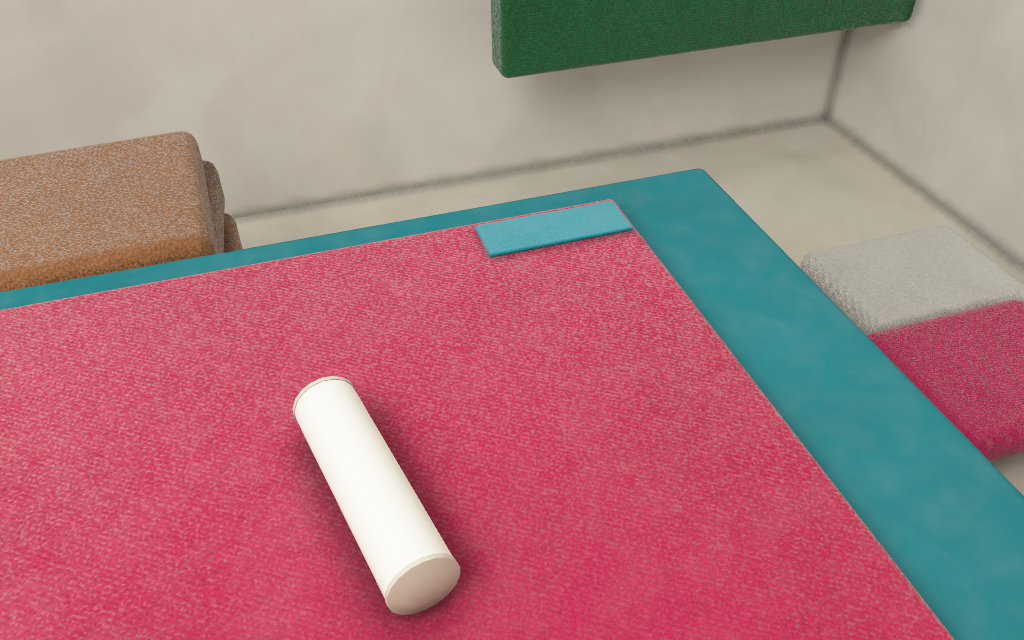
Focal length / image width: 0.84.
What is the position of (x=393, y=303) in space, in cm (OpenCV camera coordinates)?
(-15.6, -2.2, 114.0)

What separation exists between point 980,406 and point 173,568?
1.65m

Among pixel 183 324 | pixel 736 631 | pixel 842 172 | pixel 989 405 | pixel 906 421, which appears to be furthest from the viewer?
pixel 842 172

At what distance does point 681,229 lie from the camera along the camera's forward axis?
1.31 metres

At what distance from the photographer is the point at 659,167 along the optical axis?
2.88 metres

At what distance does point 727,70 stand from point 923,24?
0.60 metres

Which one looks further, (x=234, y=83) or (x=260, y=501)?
(x=234, y=83)

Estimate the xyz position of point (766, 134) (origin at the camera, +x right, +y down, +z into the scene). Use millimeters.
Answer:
(900, -656, 3056)

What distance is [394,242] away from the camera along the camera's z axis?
1.25 metres

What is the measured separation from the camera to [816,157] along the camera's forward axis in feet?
9.60

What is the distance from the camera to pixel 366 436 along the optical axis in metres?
0.87

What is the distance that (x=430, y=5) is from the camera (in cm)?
245.3

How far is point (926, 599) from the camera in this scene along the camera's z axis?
0.82 meters

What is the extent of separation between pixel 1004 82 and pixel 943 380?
100.1 cm

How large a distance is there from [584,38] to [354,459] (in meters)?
1.80

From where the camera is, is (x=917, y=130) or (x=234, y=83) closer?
(x=234, y=83)

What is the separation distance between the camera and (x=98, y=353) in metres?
1.07

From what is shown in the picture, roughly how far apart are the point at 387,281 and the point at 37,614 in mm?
568

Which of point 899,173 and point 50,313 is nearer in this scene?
point 50,313

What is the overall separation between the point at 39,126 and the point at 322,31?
80.1 centimetres

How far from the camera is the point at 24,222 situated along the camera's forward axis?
155.2 cm

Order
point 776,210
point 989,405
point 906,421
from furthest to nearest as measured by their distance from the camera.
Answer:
1. point 776,210
2. point 989,405
3. point 906,421

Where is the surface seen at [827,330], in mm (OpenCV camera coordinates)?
(410, 14, 1123)
